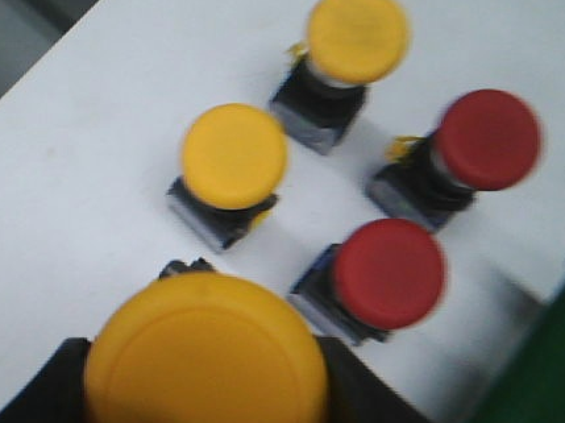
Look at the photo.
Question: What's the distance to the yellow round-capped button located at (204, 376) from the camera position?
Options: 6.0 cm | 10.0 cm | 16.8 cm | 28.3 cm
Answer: 10.0 cm

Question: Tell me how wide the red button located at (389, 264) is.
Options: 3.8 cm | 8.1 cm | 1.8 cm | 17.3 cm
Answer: 3.8 cm

